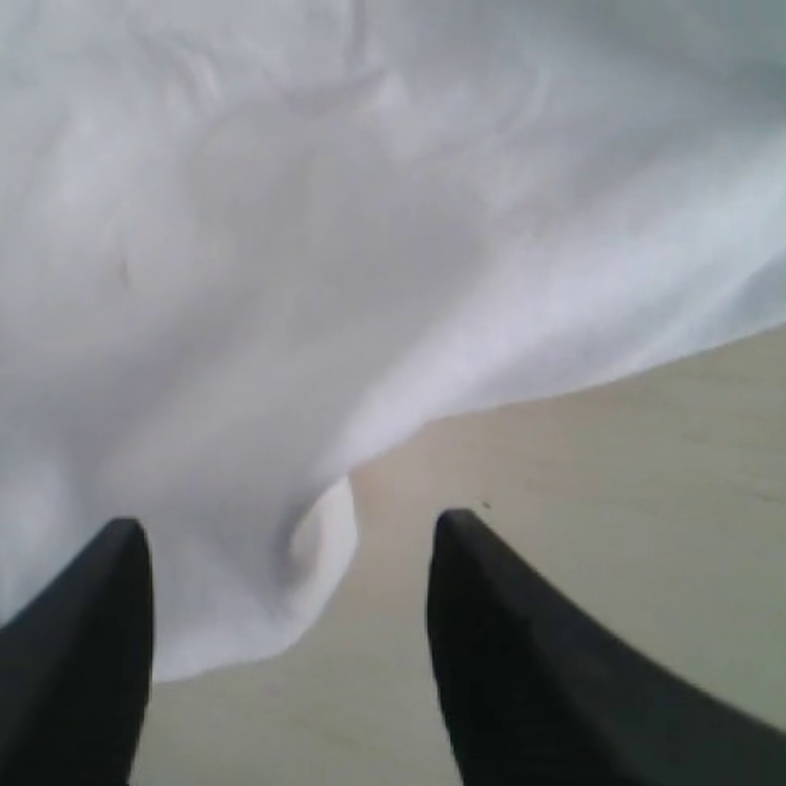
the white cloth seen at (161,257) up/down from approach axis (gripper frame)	3 cm up
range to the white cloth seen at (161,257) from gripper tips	10 cm
